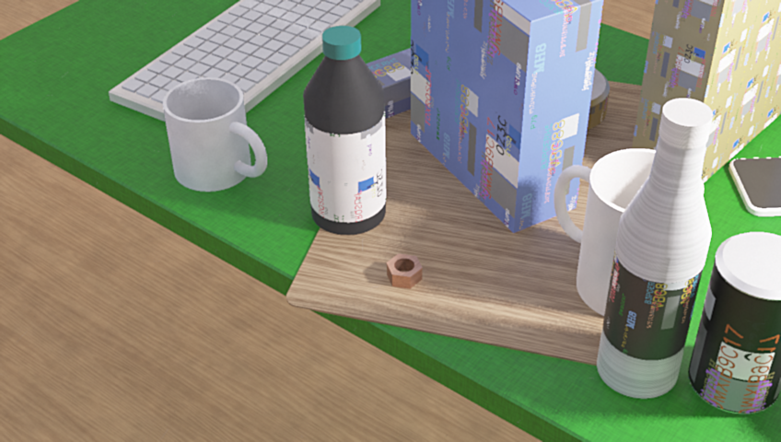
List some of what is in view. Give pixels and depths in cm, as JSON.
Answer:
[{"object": "mug", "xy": [211, 141], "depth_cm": 96.8}, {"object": "can", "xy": [740, 327], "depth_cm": 74.5}]

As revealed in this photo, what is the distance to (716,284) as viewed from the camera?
75.0 centimetres

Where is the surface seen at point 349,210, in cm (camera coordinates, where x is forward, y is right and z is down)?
(93.3, -3.4, -0.9)

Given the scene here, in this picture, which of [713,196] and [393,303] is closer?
[393,303]

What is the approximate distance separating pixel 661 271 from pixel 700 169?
0.240 ft

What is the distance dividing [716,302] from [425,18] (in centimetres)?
36.3

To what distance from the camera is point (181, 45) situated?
3.814 feet

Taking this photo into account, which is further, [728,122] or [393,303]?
[728,122]

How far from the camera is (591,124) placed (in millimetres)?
1057

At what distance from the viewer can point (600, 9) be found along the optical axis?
2.785ft

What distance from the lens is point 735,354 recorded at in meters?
0.76

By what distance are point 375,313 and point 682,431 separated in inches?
9.81

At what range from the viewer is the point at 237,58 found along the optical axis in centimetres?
114.2

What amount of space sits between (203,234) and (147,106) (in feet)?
0.61

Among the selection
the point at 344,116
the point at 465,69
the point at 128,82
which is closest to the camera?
the point at 344,116

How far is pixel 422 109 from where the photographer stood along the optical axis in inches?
40.32

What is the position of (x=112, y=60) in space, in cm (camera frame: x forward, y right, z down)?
(117.3, -29.3, -17.0)

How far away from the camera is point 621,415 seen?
2.624ft
